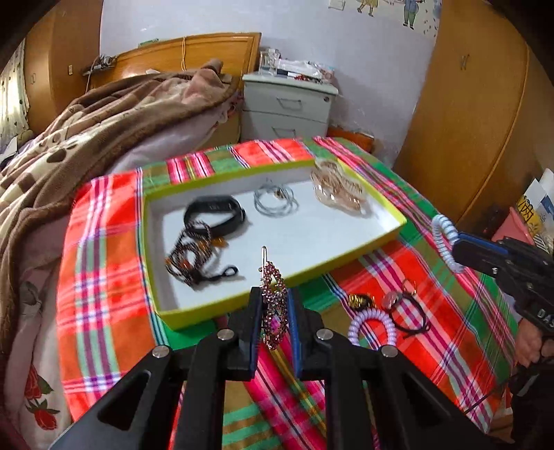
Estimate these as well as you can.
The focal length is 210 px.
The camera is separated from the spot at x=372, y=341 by 0.160 m.
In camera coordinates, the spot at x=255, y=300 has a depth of 0.107 m.
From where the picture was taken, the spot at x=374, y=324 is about 0.171 m away.
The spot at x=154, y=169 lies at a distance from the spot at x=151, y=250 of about 0.173 m.
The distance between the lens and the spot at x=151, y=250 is 0.177 m.
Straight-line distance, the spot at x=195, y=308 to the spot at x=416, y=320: 0.213 m.
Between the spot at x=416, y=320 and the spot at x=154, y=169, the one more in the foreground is the spot at x=416, y=320.
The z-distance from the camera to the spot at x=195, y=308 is 0.132 m.
